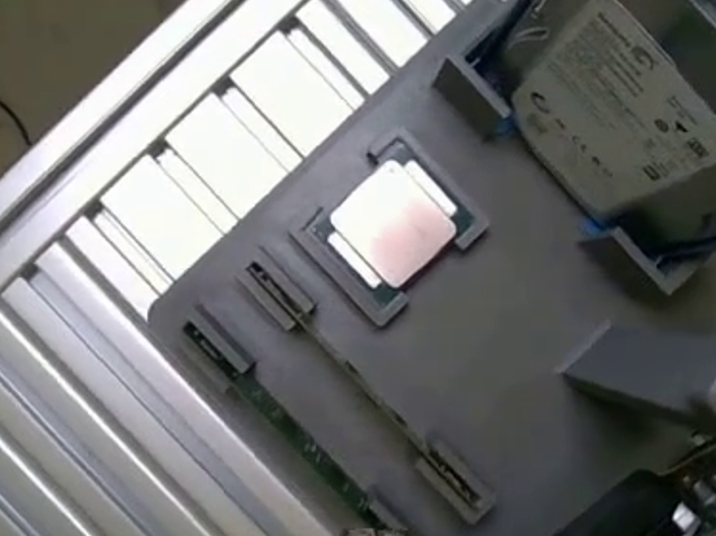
Query: Say the depth of the ribbed aluminium table at column 89, row 368. A rough figure will do.
Result: Its depth is about 13 inches.
Query: Quick one: how much further out is the spot at pixel column 366, row 85 than the spot at pixel column 586, row 119? A rough figure will do.
Result: The spot at pixel column 366, row 85 sits 3 inches further back.
Query: Which one is more distant from the lens: the grey fixture tray at column 527, row 349 or the spot at pixel column 690, row 198?
Result: The grey fixture tray at column 527, row 349 is the more distant one.
